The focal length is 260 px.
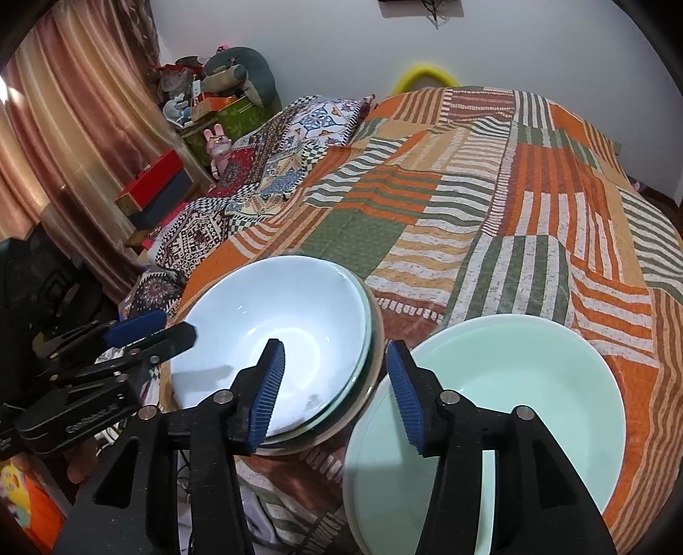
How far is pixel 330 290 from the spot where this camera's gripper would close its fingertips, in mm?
65

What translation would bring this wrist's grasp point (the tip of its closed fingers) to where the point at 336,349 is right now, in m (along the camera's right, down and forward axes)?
(0.001, 0.008, 0.047)

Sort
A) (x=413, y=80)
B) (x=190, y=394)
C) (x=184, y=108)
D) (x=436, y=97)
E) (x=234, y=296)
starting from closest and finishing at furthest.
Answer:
(x=190, y=394)
(x=234, y=296)
(x=436, y=97)
(x=413, y=80)
(x=184, y=108)

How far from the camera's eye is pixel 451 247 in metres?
0.241

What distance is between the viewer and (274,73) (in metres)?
1.206

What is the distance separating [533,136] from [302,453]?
0.607 metres

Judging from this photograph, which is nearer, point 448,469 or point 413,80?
point 448,469

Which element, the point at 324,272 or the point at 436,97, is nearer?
the point at 324,272

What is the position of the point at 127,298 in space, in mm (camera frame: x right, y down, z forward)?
(-695, 49, 690)

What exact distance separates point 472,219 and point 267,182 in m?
0.570

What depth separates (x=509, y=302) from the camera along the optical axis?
6.80 inches

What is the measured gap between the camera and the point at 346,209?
1.105ft

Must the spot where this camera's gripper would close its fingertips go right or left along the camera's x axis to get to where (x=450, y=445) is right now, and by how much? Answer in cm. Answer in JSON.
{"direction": "right", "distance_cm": 2.9}

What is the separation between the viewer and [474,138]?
0.386m

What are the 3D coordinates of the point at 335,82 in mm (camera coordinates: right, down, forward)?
(9, -1160, 1200)

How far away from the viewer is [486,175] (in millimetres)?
297

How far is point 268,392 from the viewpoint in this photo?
3.52 inches

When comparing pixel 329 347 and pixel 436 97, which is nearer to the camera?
pixel 329 347

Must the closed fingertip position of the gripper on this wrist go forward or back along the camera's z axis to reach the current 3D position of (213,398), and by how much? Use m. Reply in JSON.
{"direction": "back", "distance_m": 0.055}

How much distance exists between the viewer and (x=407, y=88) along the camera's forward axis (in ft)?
3.595

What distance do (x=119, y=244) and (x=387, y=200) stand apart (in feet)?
4.968

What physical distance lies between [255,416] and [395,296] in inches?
6.83

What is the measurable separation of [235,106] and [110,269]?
3.826ft

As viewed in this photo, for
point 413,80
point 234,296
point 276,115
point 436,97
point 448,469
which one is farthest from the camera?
point 413,80

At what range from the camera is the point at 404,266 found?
246 mm

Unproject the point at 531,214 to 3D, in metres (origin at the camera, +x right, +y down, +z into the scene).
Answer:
(0.218, -0.077, 0.225)

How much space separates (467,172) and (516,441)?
0.355 metres
